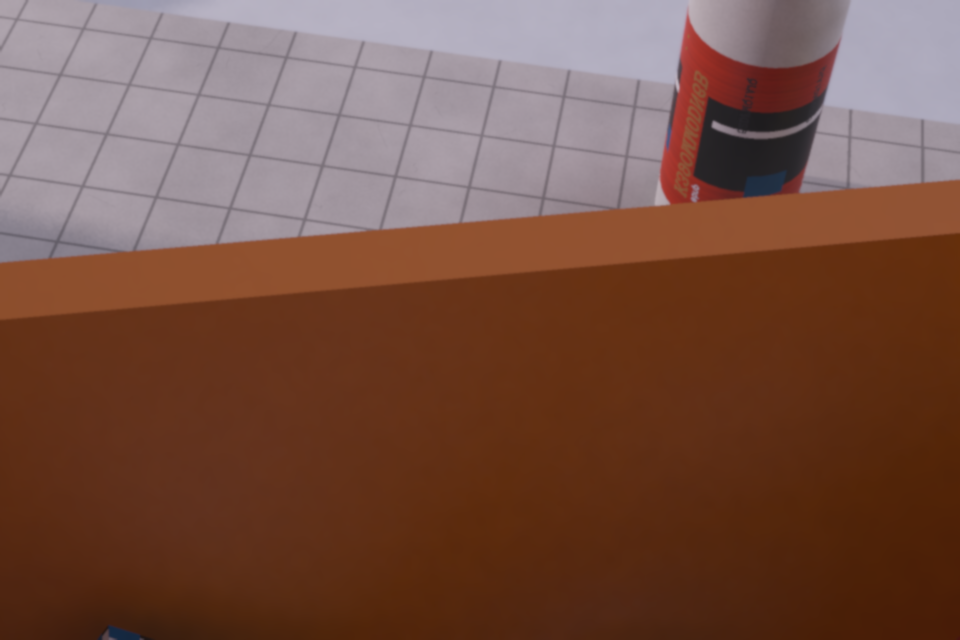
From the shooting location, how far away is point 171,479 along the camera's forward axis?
0.308 metres

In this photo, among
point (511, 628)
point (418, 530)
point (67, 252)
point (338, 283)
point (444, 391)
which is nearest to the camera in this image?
point (338, 283)

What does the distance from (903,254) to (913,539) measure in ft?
0.352

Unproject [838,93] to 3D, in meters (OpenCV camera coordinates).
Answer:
(0.417, -0.263, 1.853)

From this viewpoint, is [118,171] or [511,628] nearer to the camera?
[511,628]

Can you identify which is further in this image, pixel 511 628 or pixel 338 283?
pixel 511 628

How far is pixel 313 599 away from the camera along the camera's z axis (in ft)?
1.152

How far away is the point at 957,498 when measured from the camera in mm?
358

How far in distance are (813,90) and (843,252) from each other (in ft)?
0.800

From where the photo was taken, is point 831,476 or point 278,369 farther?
point 831,476

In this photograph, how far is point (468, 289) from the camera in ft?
0.906

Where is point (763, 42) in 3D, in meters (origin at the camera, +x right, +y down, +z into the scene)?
(0.088, -0.086, 0.493)

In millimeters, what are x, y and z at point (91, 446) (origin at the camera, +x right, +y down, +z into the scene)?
(-72, 23, 296)

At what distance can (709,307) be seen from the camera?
290mm

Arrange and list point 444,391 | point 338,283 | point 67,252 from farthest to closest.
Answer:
point 67,252, point 444,391, point 338,283

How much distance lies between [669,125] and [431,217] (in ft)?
0.305

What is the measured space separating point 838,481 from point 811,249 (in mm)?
81

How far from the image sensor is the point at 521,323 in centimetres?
28.6

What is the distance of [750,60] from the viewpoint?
50.0cm

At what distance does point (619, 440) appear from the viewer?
0.320m

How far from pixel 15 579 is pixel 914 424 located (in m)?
0.188

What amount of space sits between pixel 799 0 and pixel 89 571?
27.9 centimetres

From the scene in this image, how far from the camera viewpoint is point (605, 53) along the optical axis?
1884mm
